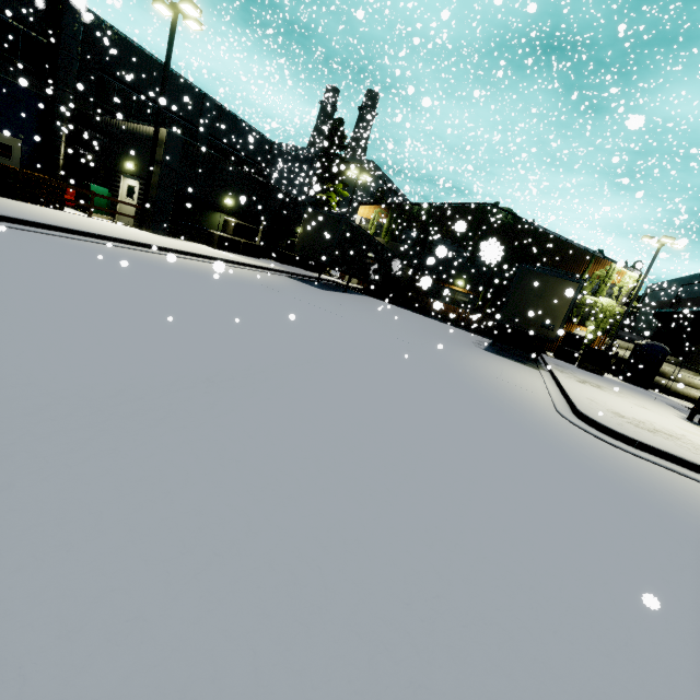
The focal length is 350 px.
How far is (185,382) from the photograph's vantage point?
4203 millimetres

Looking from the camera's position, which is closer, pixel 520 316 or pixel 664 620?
pixel 664 620

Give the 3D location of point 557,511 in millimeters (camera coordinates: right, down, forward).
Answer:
(2369, 1844, 4000)

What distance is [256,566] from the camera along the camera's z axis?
2.18 meters

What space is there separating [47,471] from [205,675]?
172 centimetres

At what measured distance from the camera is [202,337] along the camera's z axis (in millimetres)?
5957

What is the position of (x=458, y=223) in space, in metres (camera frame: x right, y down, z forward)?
(1.71, -1.98, 5.49)

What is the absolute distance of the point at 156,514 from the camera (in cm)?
232

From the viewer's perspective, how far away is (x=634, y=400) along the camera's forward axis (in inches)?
547

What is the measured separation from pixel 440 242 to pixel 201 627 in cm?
3356

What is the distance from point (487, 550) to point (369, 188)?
184 feet

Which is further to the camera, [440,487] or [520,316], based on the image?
[520,316]

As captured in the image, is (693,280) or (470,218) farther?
(693,280)

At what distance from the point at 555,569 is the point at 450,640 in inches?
59.0

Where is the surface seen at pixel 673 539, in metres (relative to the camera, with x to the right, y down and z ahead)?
(3.92, 2.30, 4.25)

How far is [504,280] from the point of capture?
97.6 ft

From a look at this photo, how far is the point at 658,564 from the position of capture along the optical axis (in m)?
3.62

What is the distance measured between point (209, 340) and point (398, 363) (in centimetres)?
451

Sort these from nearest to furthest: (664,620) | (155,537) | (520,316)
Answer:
(155,537) < (664,620) < (520,316)

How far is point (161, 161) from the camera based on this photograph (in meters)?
17.1

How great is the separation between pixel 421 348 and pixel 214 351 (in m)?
7.70

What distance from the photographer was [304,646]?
71.9 inches

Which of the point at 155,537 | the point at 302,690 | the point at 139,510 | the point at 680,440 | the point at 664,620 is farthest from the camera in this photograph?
the point at 680,440
